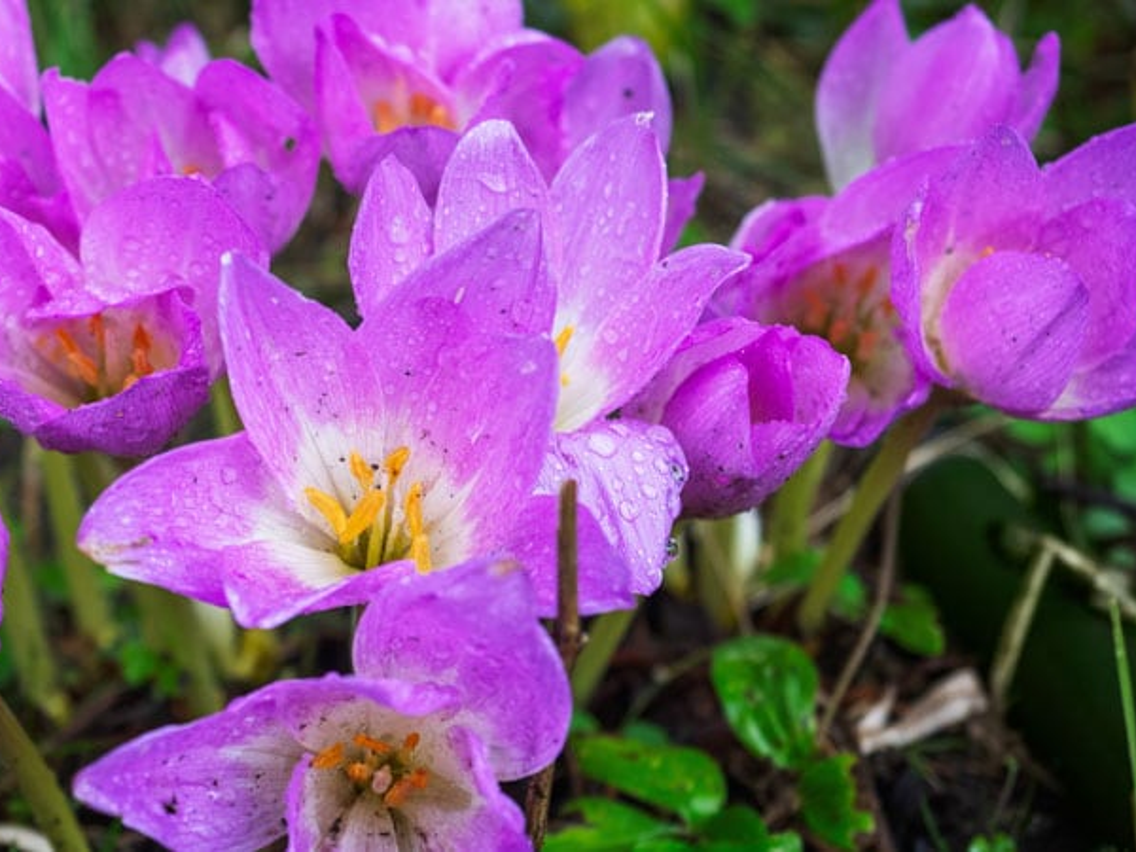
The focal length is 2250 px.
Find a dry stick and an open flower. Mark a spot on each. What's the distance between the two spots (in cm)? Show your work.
Dry stick: pixel (869, 620), depth ≈ 41.7 cm
Open flower: pixel (337, 453), depth ≈ 31.6 cm
Difference in the image plane ≈ 10.0 cm
Depth difference = 41.7 − 31.6 = 10.1 cm
Straight-line distance = √(difference in the image plane² + depth difference²) = √(10.0² + 10.1²) = 14.2 cm
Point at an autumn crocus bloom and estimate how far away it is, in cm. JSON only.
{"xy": [568, 309], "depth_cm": 33.5}
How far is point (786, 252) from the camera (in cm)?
34.1
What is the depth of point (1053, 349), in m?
0.322
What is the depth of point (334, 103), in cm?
34.8
